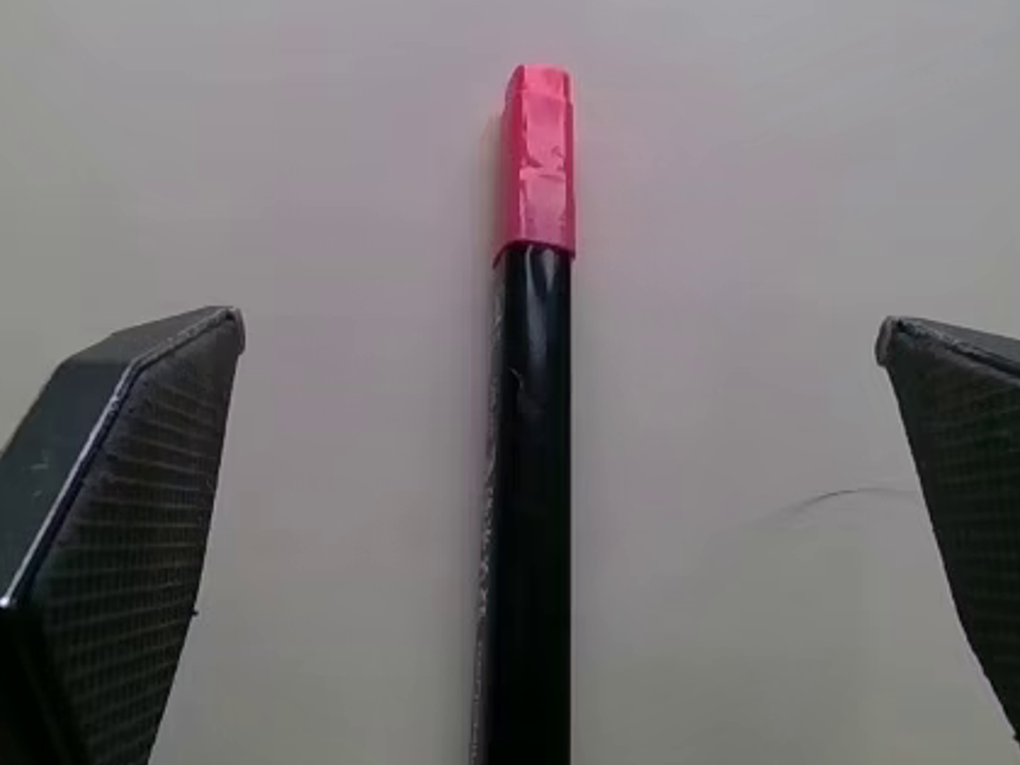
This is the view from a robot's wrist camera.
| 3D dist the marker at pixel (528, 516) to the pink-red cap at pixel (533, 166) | 0.050 m |
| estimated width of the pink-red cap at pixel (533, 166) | 0.011 m |
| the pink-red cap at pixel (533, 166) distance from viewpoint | 0.137 m |
